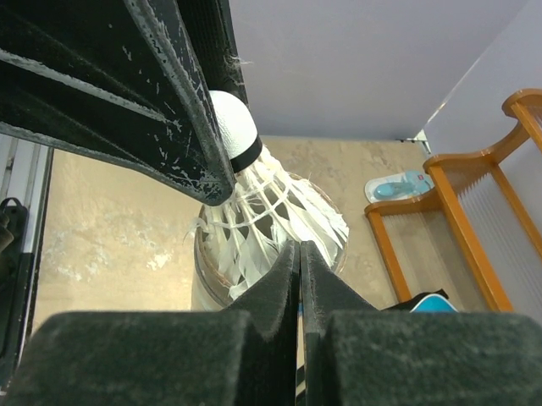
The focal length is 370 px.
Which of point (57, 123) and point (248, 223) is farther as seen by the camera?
point (248, 223)

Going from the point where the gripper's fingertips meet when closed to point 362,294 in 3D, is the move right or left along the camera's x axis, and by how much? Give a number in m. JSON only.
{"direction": "right", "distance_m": 0.136}

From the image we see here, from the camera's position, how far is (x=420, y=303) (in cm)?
53.5

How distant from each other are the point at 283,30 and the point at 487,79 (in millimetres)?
395

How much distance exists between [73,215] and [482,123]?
0.716m

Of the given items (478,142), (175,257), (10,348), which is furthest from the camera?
(478,142)

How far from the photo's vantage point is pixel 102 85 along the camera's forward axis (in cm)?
9.5

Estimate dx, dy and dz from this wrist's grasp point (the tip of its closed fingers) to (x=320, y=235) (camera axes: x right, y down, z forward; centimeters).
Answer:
(0.9, -0.4, 0.2)

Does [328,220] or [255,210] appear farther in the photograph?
[328,220]

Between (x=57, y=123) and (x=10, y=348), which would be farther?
(x=10, y=348)

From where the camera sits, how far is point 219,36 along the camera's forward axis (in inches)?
4.75

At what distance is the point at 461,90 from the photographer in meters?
0.715

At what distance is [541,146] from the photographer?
1.373 ft

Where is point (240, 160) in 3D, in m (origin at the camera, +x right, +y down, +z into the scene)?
(-0.010, -0.015, 0.128)

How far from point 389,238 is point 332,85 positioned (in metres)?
0.302

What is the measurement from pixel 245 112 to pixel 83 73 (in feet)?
0.172

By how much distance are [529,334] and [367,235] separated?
63.5 centimetres

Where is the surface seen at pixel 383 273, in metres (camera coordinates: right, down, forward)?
(0.192, 0.121, 0.611)

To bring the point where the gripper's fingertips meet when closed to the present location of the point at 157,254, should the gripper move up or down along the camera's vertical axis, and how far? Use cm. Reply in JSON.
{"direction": "down", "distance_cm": 5.7}

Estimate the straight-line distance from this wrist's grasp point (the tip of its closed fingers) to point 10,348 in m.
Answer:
0.458

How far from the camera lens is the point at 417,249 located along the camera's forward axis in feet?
2.144

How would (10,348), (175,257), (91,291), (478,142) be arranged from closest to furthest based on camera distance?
(10,348) < (91,291) < (175,257) < (478,142)

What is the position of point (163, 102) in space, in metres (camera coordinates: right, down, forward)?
(-0.028, -0.026, 0.100)

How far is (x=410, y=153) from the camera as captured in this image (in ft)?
2.583

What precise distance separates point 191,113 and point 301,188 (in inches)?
2.69

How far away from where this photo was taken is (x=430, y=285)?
619 millimetres

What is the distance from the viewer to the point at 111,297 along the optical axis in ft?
1.657
